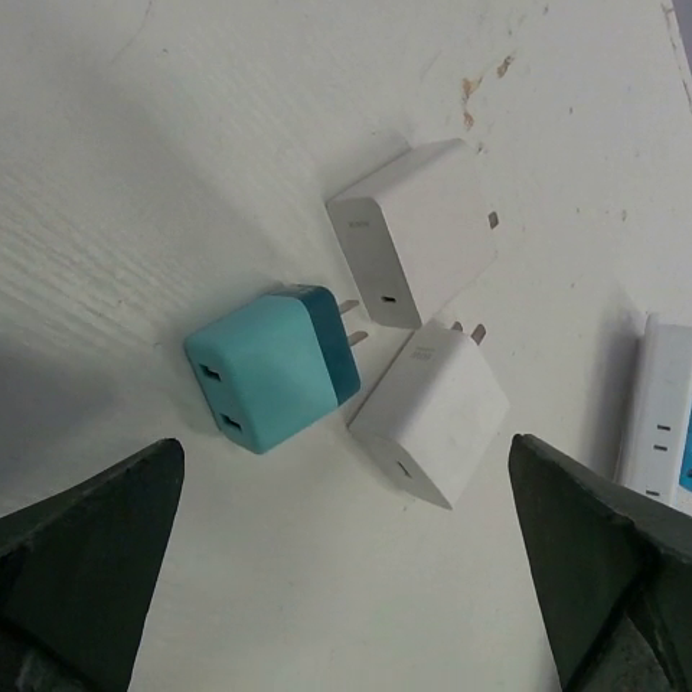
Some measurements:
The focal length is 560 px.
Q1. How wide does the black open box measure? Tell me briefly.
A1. I can't tell, because I don't see any black open box.

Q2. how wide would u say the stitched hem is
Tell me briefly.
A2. I can't see the stitched hem here.

